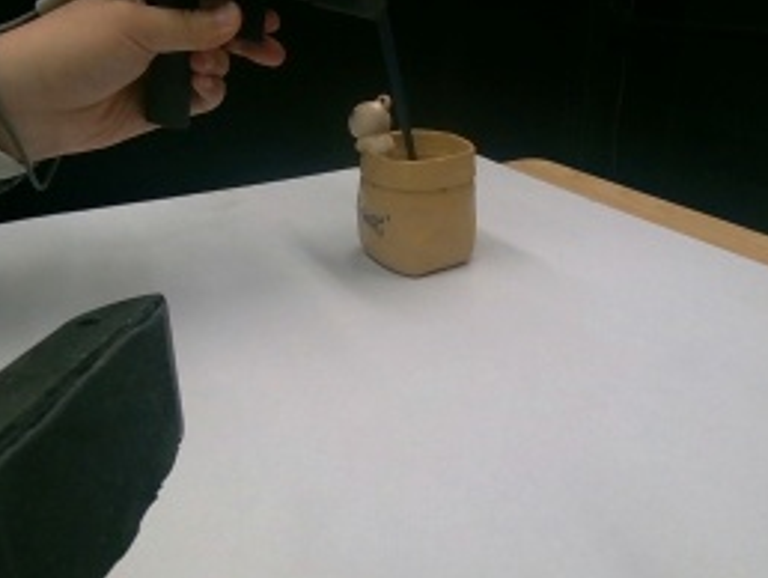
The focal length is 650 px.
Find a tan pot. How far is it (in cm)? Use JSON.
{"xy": [415, 204], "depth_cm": 39.3}
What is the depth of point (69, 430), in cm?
6.5
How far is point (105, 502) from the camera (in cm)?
7.1
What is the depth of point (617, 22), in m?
1.433
